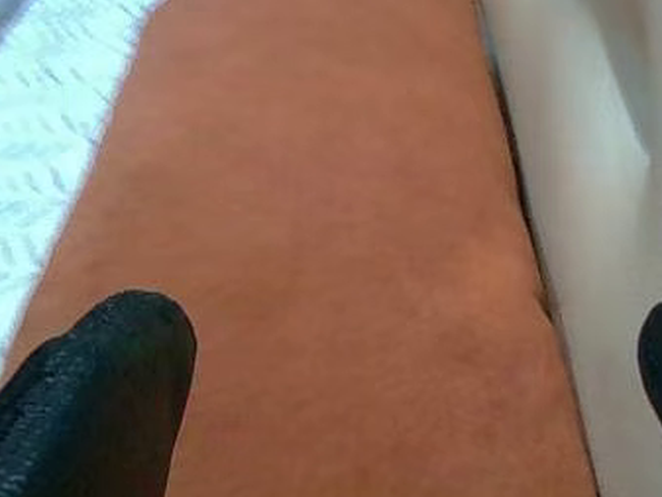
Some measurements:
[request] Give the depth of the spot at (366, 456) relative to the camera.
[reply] 9.2 inches
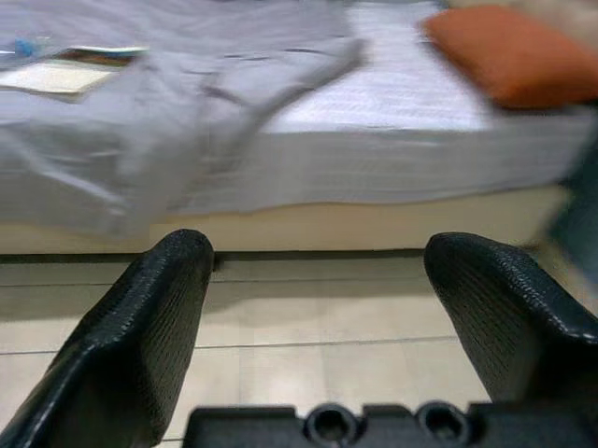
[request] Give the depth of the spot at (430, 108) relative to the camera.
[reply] 30.9 inches
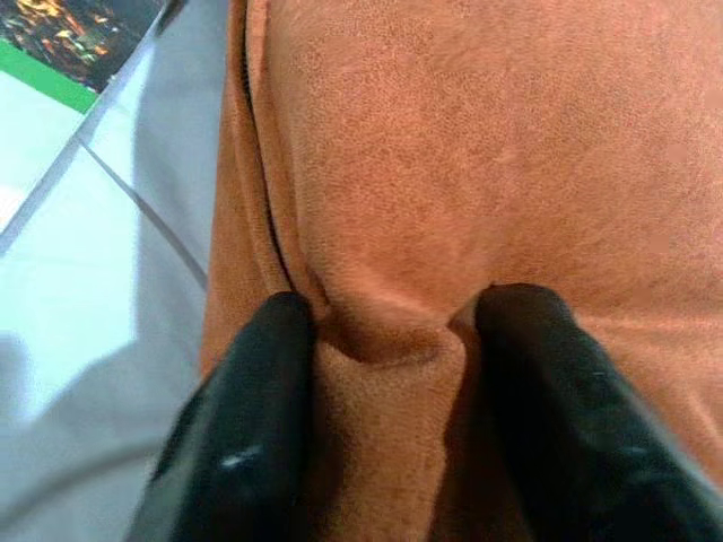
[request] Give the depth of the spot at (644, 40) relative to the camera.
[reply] 3.9 inches
